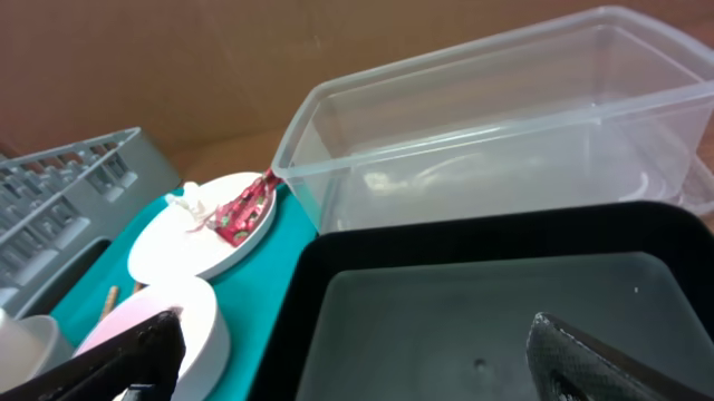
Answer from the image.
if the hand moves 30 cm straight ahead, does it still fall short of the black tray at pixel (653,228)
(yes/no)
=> no
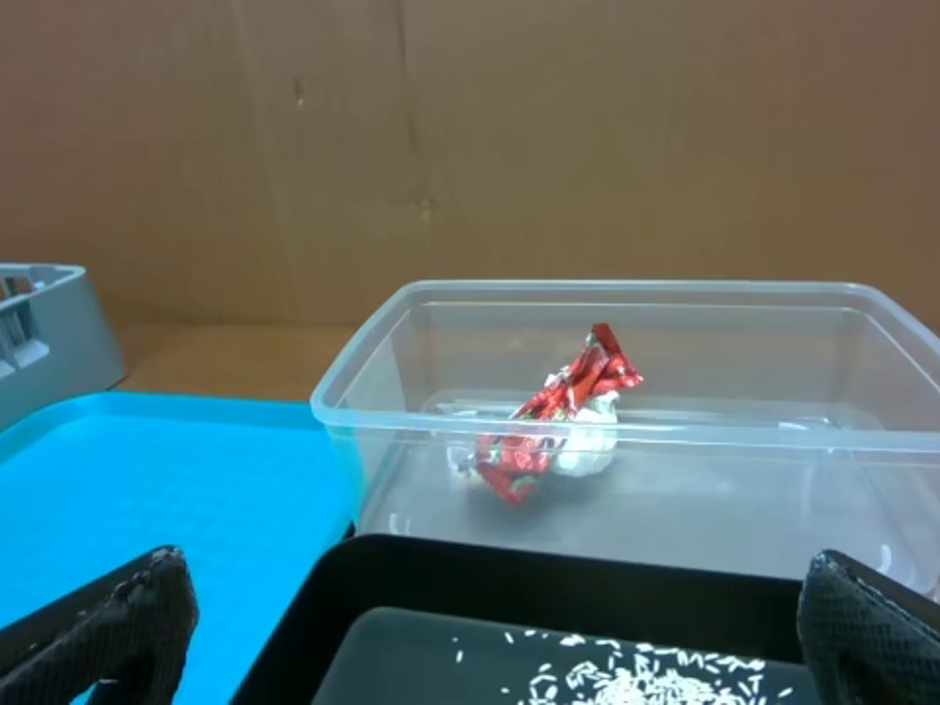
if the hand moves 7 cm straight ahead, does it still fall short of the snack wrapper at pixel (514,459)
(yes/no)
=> yes
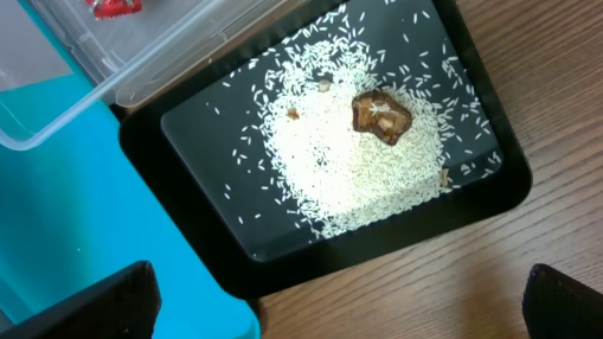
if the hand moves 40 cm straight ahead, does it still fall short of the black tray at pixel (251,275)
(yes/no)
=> no
